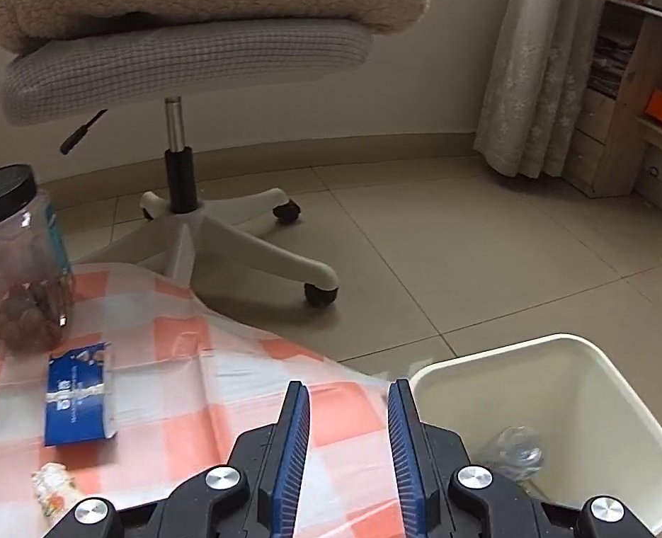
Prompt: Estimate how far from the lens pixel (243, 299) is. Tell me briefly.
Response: The range from the camera to pixel (243, 299) is 82.0 centimetres.

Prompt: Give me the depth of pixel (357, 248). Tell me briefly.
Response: The estimated depth of pixel (357, 248) from the camera is 98.5 centimetres.

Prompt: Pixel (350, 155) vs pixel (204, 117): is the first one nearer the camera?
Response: nope

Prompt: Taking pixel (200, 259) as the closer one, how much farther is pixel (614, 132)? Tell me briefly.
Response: Pixel (614, 132) is more remote from the camera than pixel (200, 259) by 26.8 centimetres.

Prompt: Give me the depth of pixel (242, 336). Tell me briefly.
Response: Pixel (242, 336) sits 41.8 centimetres from the camera.

